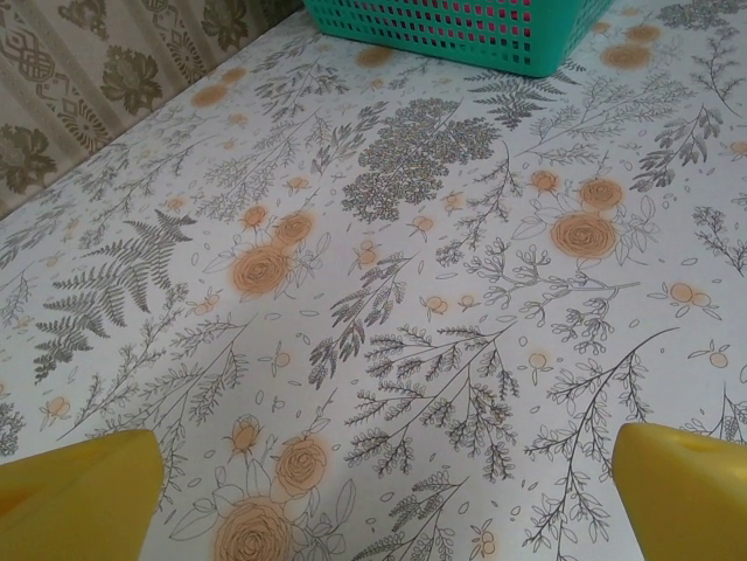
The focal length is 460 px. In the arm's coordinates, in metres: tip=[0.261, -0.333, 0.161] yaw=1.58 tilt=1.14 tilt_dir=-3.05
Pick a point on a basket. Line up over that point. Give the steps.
Basket: pixel (467, 29)
Where the gripper would land: (439, 556)
Error right in the picture: about 0.063 m
Error up in the picture: about 0.389 m
Picture right, in the arm's axes = (cos(yaw), sin(yaw)) = (cos(1.58), sin(1.58)) = (-0.009, 1.000)
Picture up, in the arm's axes = (-sin(yaw), cos(yaw)) = (-1.000, -0.009)
Move = error right * picture right + error up * picture up = 0.063 * (-0.009, 1.000) + 0.389 * (-1.000, -0.009) = (-0.390, 0.059) m
New position = tip + move = (0.261, -0.333) + (-0.390, 0.059) = (-0.129, -0.274) m
Length of the move = sqrt((-0.390)^2 + 0.059^2) = 0.394 m
Lined up already (within 0.02 m)? 0.394 >= 0.02, so no
